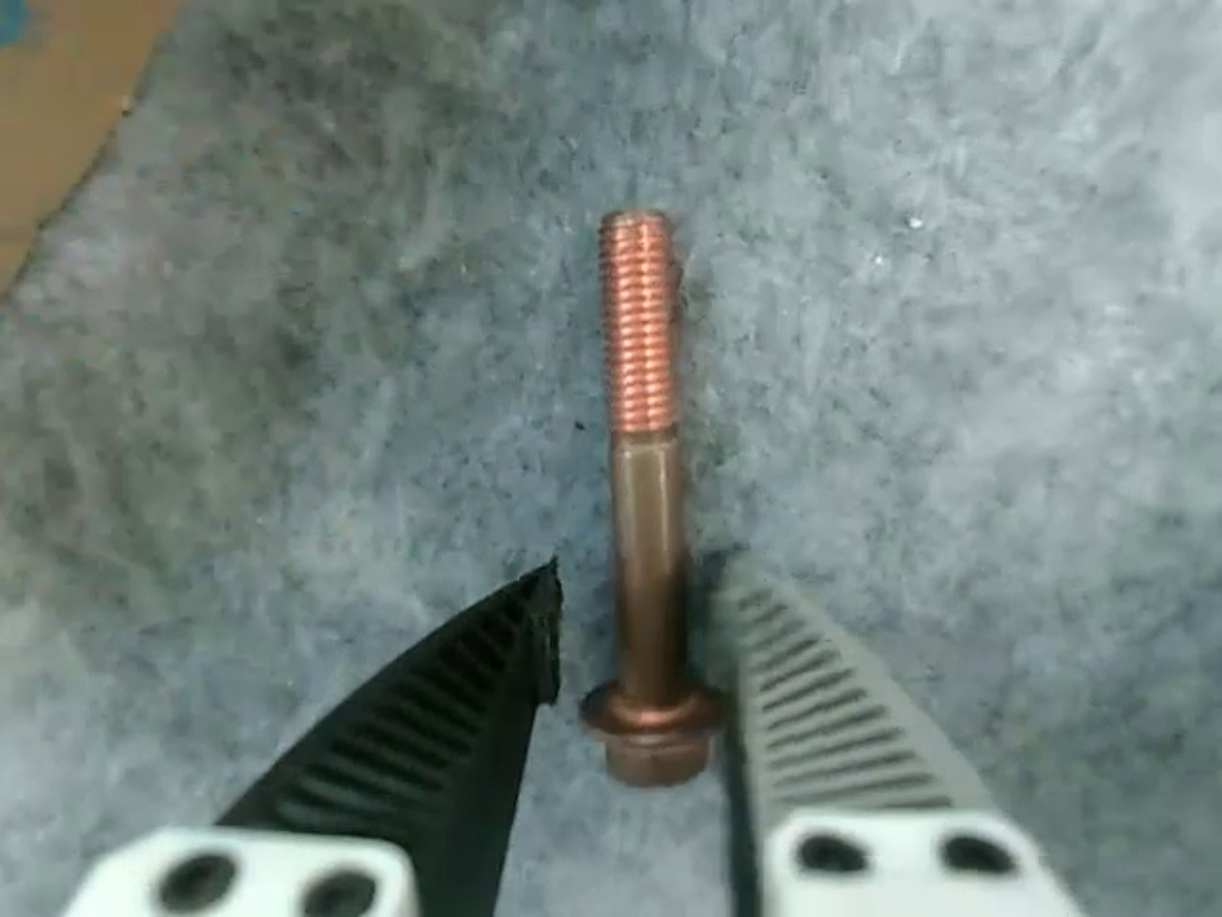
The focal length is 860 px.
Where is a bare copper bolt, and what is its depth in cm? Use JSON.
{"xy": [646, 497], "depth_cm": 11.5}
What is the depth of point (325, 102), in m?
0.116
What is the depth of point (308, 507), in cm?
13.0
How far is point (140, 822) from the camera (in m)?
0.147
